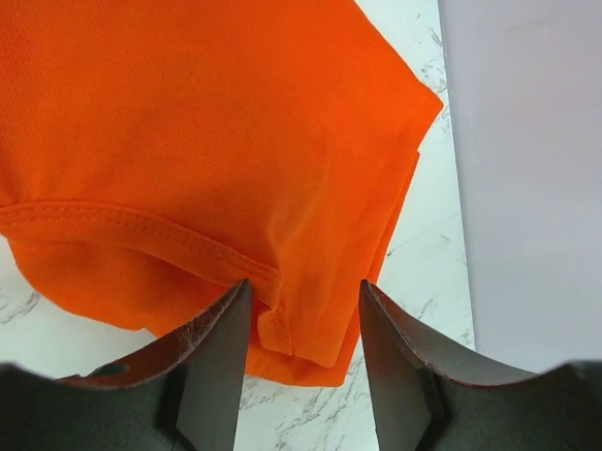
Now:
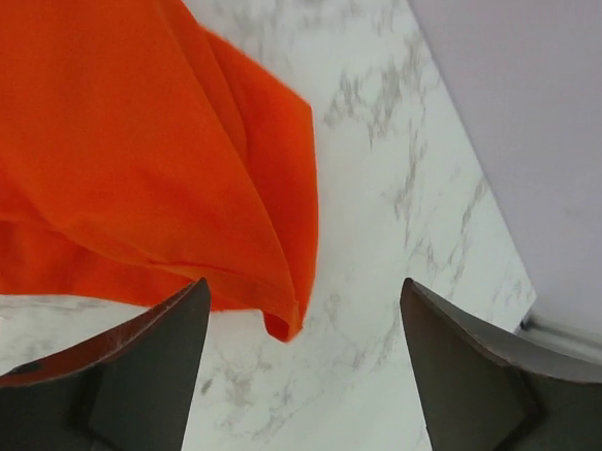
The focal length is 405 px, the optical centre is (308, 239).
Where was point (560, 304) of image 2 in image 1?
out of view
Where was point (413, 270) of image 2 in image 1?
out of view
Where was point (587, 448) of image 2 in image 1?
on the gripper
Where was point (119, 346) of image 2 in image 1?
on the gripper
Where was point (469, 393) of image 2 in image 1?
on the gripper
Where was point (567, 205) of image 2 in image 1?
out of view
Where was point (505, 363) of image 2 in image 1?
on the gripper
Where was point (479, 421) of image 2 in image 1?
on the gripper
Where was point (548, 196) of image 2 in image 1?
out of view
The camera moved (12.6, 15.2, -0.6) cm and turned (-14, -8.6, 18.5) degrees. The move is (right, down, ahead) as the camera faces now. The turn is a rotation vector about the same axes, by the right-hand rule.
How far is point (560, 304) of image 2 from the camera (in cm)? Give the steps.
Same point in image 1: out of view, so can't triangulate
Depth ≈ 50.5 cm
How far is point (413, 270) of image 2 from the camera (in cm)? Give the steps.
Same point in image 1: out of view, so can't triangulate
Depth ≈ 40.0 cm
